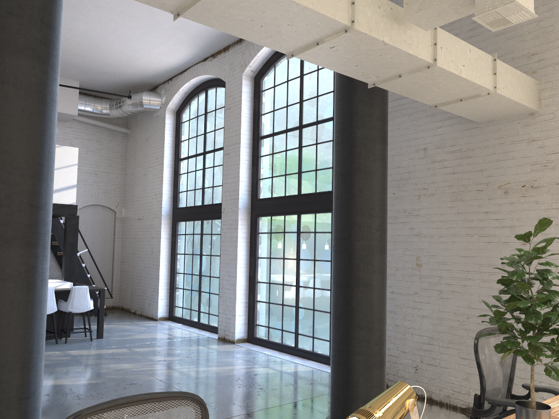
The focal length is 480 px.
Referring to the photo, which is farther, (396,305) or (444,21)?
(396,305)

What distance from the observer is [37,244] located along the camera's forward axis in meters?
2.72

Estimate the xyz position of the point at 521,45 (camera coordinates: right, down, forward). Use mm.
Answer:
(2392, -1704, 4793)

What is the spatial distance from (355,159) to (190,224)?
21.2ft

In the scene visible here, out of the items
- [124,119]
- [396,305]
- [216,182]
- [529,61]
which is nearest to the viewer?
[529,61]

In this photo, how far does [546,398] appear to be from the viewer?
14.5 feet

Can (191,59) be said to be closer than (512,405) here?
No

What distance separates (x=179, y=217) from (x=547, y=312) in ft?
29.4

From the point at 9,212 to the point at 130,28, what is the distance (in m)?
6.81

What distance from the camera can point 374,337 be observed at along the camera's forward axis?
14.6 feet

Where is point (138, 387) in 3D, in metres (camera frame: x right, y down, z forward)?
(-1.63, 1.98, 5.61)

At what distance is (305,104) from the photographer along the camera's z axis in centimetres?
774

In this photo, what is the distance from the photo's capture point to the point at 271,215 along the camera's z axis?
818cm

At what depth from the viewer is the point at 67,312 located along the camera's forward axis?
8.52 m

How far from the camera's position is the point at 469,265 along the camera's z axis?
5.08 m

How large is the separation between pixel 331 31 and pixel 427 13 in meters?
0.60

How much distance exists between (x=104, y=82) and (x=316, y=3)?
968cm

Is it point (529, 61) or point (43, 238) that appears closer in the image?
point (43, 238)

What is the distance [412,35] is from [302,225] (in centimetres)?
453

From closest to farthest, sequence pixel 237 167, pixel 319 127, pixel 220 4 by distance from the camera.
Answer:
pixel 220 4
pixel 319 127
pixel 237 167

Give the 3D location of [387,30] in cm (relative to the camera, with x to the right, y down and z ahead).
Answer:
(71, -122, 318)

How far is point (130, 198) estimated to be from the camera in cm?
1226

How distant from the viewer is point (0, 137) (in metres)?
2.58
